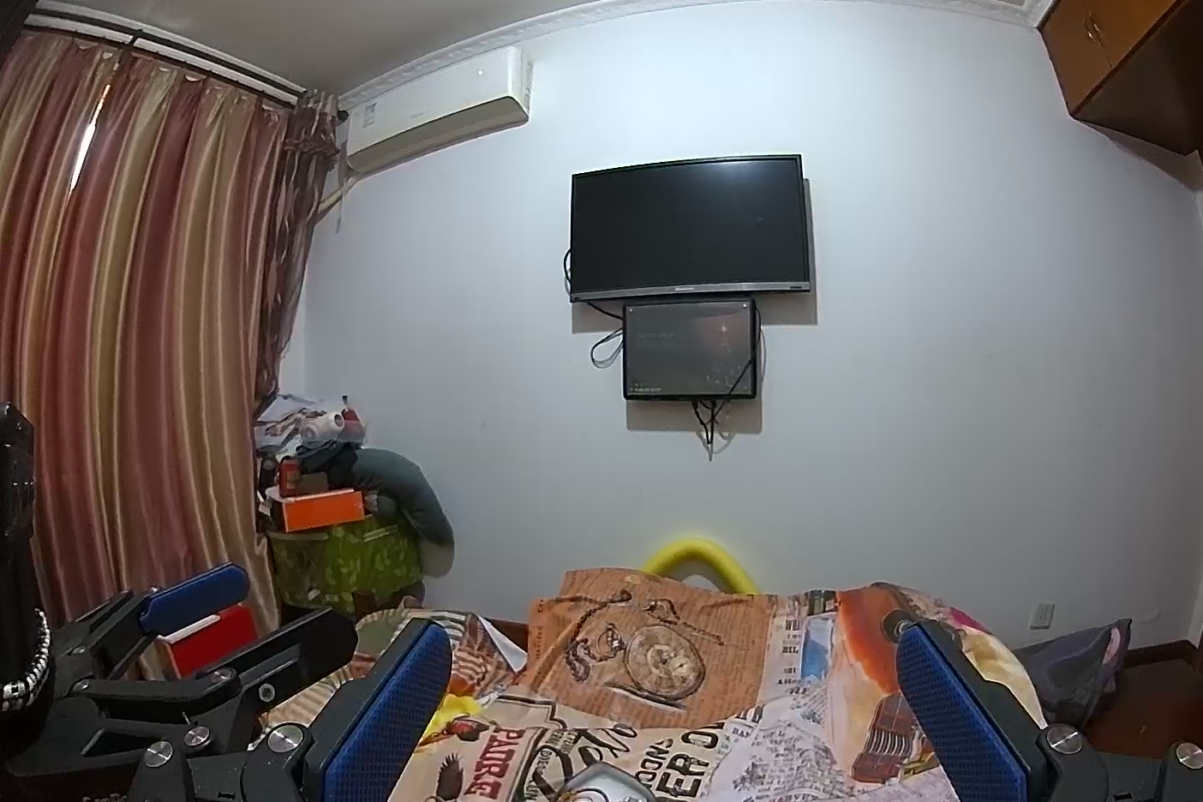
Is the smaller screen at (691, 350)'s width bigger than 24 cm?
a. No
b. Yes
b. Yes
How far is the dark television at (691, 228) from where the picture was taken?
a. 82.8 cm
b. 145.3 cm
b. 145.3 cm
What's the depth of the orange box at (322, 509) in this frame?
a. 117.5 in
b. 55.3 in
b. 55.3 in
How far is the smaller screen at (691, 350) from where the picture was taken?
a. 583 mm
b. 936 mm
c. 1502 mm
c. 1502 mm
